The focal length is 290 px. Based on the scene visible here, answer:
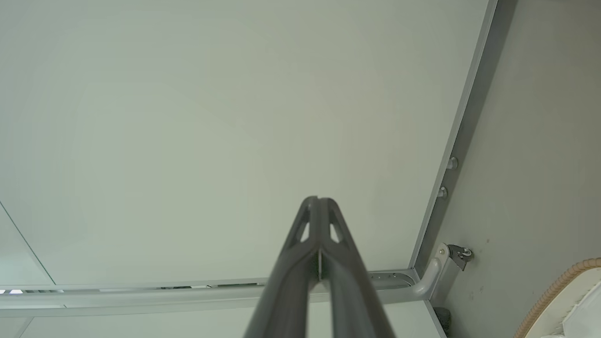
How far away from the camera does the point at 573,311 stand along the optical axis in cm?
34.5

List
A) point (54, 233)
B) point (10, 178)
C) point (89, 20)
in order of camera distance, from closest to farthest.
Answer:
1. point (89, 20)
2. point (10, 178)
3. point (54, 233)

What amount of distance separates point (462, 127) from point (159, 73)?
0.758m

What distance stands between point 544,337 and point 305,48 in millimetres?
638

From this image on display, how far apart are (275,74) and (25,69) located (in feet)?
1.620

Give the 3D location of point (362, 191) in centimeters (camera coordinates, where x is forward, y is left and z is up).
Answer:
(77.4, -17.1, -6.3)

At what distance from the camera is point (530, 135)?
546 mm

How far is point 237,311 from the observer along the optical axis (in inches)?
30.59

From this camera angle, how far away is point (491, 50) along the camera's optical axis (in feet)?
2.132

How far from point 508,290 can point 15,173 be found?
1163 mm

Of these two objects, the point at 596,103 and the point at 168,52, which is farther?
the point at 168,52

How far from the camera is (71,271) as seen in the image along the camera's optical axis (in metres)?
0.832

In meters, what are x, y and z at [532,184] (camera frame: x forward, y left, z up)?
(0.539, -0.461, -0.031)

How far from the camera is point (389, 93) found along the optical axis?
0.642 m

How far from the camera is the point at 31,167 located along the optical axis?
0.657m

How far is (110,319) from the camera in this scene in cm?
74.3

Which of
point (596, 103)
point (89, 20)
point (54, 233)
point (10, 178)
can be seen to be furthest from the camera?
point (54, 233)

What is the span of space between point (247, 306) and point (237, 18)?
0.719m

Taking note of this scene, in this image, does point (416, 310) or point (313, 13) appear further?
point (416, 310)

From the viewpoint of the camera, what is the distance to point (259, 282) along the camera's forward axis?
2.973 feet

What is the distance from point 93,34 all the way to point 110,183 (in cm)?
33.5

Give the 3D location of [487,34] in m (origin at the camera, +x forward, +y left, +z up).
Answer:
(0.585, -0.394, 0.283)

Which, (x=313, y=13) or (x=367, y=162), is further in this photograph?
(x=367, y=162)
